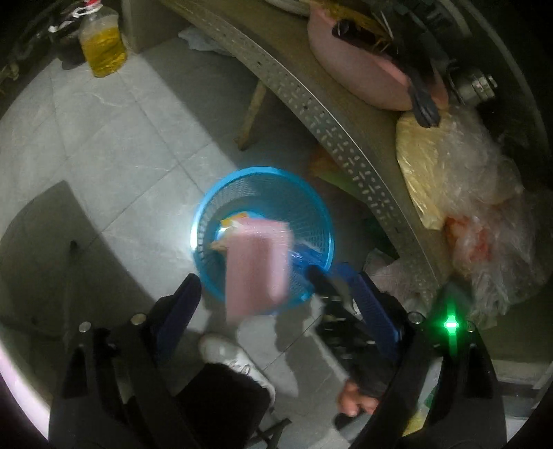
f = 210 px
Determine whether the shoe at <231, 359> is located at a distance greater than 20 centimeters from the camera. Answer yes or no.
yes
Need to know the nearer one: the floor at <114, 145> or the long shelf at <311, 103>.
Closer: the long shelf
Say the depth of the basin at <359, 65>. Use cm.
About 19.9 centimeters.
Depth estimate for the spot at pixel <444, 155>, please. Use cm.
Depth: 22.1 centimeters.
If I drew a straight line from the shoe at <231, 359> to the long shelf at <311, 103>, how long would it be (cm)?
58.9 centimeters or so.
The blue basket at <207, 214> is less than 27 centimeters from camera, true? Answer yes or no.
no
